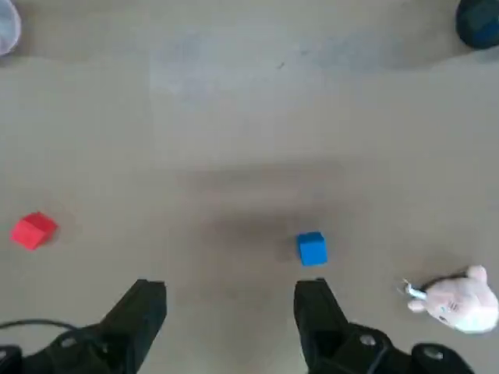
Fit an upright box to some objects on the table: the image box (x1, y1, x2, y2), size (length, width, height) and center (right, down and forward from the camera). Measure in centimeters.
red cube: [11, 212, 58, 251]; [4.4, 3.9, 3.4]; [-30.1, 6.1, 42.9] cm
blue cube: [297, 231, 327, 266]; [3.8, 3.8, 3.7]; [8.9, 8.9, 43.8] cm

